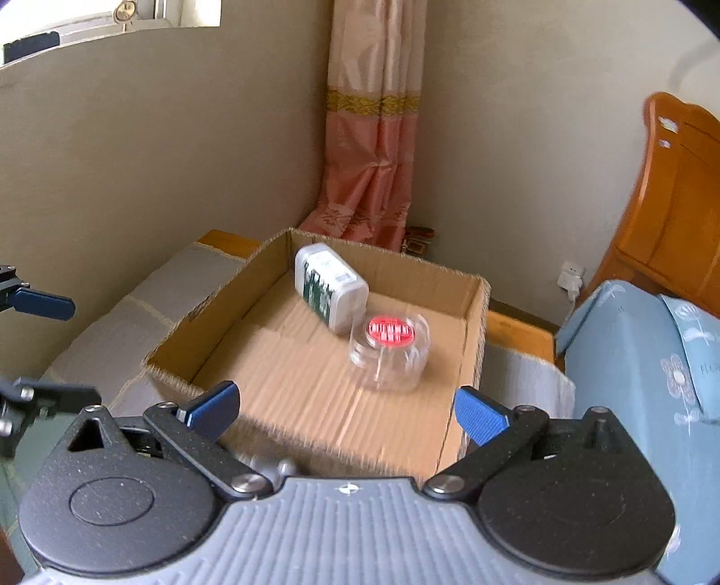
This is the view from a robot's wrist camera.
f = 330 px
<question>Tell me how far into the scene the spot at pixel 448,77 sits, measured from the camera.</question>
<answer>Approximately 81.9 centimeters.</answer>
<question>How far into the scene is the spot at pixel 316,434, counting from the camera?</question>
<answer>27.3 centimeters, roughly.</answer>
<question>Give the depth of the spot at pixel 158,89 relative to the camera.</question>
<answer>Approximately 35.4 centimeters.</answer>
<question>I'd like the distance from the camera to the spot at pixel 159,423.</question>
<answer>Approximately 7.5 centimeters.</answer>
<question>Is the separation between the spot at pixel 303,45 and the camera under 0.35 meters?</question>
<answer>no</answer>
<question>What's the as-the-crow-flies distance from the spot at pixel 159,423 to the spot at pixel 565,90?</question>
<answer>The distance is about 114.3 centimeters.</answer>
